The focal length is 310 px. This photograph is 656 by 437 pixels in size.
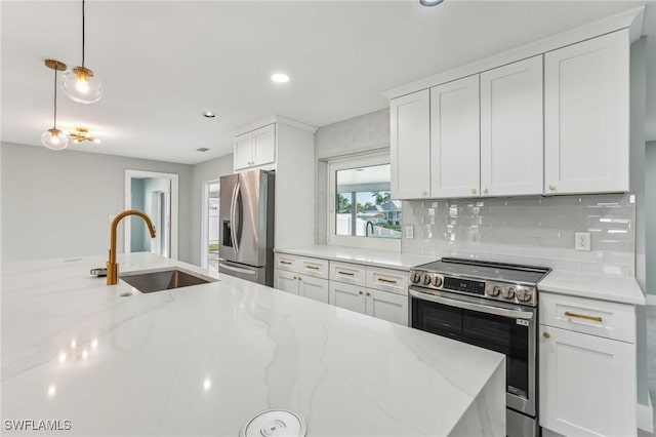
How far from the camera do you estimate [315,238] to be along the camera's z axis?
374cm

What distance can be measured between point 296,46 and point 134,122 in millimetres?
2573

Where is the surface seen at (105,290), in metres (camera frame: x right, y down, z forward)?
(-1.08, 0.35, 1.50)

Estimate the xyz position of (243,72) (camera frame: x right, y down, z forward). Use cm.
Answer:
(-64, -110, 234)

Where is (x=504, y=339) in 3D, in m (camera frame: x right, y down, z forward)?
(1.01, 0.68, 1.76)

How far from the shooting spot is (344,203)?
365 centimetres

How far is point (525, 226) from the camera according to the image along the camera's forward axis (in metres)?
2.21

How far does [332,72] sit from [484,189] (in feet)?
4.57

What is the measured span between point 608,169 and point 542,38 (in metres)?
0.87

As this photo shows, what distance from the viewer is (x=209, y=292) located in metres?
1.47

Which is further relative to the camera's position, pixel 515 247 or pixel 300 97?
pixel 300 97

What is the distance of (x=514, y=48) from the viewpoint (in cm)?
198

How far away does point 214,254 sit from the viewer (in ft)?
20.9

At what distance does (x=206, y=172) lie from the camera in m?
5.97

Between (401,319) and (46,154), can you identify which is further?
(46,154)

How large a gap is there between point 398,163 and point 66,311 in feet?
7.53

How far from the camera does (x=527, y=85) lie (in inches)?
77.3

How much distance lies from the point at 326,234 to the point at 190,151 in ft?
9.56

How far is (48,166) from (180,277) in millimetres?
4392

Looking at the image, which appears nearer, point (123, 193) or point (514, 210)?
point (514, 210)

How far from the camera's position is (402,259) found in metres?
2.56

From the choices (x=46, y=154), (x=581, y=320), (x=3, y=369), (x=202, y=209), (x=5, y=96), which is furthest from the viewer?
(x=202, y=209)

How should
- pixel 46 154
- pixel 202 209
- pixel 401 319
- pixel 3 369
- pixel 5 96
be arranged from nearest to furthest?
pixel 3 369 < pixel 401 319 < pixel 5 96 < pixel 46 154 < pixel 202 209
